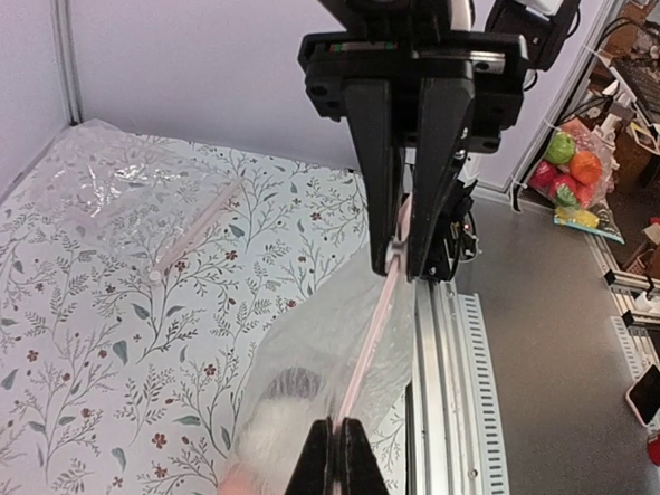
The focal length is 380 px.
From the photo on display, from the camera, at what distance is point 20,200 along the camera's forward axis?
0.514m

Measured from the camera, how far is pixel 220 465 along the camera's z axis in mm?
348

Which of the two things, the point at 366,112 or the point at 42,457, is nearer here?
the point at 366,112

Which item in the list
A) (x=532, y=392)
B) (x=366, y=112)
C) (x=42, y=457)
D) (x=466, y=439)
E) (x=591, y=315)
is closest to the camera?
(x=366, y=112)

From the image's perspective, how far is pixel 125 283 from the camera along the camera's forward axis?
1.537 ft

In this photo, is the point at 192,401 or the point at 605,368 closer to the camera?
the point at 192,401

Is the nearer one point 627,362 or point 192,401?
point 192,401

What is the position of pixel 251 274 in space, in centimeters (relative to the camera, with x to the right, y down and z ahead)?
(-11.0, 3.8, 52.7)

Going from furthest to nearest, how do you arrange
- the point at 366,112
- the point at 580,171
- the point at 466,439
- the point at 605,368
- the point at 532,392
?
the point at 580,171
the point at 605,368
the point at 532,392
the point at 466,439
the point at 366,112

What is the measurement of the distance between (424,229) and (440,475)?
0.374m

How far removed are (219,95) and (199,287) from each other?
41.2 cm

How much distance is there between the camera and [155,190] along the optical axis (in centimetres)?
59.7

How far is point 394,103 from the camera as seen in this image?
0.156 m

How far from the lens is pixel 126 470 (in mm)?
316

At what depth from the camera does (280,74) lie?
66.1 cm

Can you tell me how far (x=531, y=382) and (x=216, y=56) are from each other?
2.547 ft

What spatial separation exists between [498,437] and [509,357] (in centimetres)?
13.4

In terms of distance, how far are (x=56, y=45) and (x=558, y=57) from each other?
1.010 meters

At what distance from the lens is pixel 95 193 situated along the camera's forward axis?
0.562 meters

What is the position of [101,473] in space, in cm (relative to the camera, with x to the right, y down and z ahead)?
(-24.3, 23.9, 30.5)

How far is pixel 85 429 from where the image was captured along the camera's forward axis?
331 mm

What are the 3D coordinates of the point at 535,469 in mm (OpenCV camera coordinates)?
(270, 295, 395)

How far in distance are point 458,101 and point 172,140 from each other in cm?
69.2
